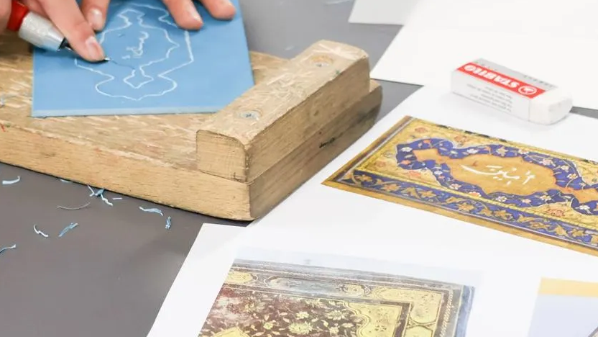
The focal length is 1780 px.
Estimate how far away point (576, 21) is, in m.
1.010
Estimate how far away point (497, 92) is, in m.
0.917
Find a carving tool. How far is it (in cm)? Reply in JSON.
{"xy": [31, 26], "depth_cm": 94.5}
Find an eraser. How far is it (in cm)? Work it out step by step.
Pixel: (511, 92)
Endpoints: (453, 73), (570, 110)
Size in the image = sqrt((570 - 453)^2 + (110 - 73)^2) = 123 px
Real size: about 6.3 cm
Distance = focal length * real size / size in the image = 1780 * 6.3 / 123 = 91.2 cm
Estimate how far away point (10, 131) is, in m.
0.879
